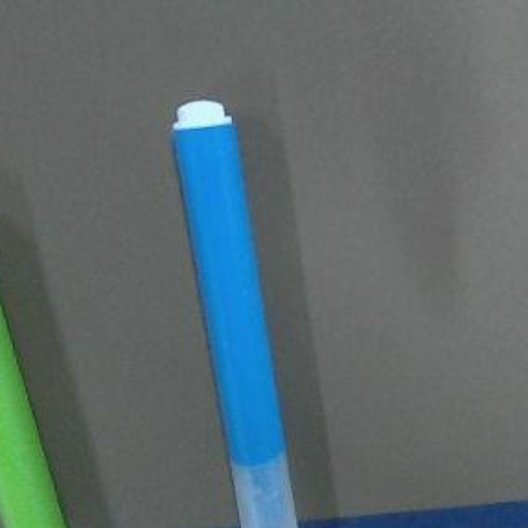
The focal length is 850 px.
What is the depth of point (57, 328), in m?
0.235
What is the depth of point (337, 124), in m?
0.228
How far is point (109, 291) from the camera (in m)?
0.234
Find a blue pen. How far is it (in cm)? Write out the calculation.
Position in the image: (210, 181)
Edges: (209, 347), (267, 337)
Size in pixels = √((267 - 209)² + (347 - 337)²) = 59 px
True size ≈ 1.5 cm
Distance from the camera = focal length × true size / size in pixels = 850 × 1.5 / 59 = 21.6 cm
